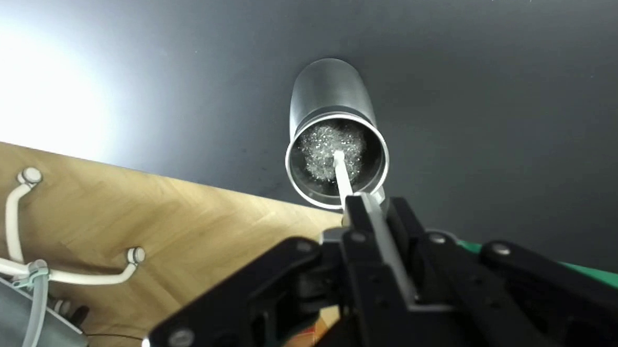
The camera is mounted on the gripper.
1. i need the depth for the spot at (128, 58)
0.507 meters
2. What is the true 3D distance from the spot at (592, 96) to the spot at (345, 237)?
0.549 meters
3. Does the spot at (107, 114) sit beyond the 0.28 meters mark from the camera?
yes
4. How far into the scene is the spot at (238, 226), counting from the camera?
1.510 meters
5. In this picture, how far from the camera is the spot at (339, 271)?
0.121 meters
